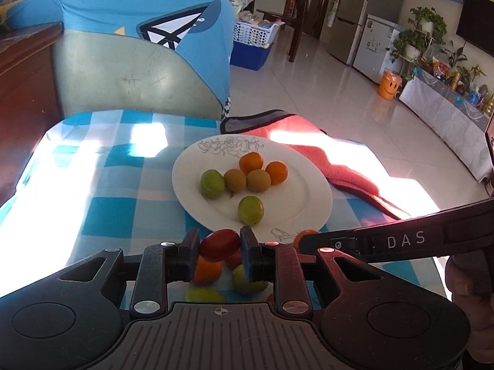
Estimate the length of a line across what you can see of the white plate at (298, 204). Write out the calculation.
Actual size ≈ 20.3 cm
Edge pixels: (173, 168), (331, 206)
Size in pixels = √((331 − 173)² + (206 − 168)²) = 163 px
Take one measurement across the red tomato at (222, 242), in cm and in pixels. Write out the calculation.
Actual size ≈ 2.3 cm
Edge pixels: (204, 257), (236, 232)
Size in pixels = √((236 − 204)² + (257 − 232)²) = 41 px
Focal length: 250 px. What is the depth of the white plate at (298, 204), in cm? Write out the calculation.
Distance = focal length × actual size / size in pixels = 250 × 20.3 / 163 = 31.1 cm
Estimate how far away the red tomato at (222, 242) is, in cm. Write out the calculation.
Distance = focal length × actual size / size in pixels = 250 × 2.3 / 41 = 14.0 cm
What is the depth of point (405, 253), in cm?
9.8
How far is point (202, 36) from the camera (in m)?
0.36
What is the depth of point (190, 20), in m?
0.34
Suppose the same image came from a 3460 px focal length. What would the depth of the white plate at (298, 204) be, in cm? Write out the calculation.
Distance = focal length × actual size / size in pixels = 3460 × 20.3 / 163 = 430.9 cm
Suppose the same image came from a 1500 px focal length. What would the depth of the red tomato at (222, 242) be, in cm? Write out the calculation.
Distance = focal length × actual size / size in pixels = 1500 × 2.3 / 41 = 84.1 cm
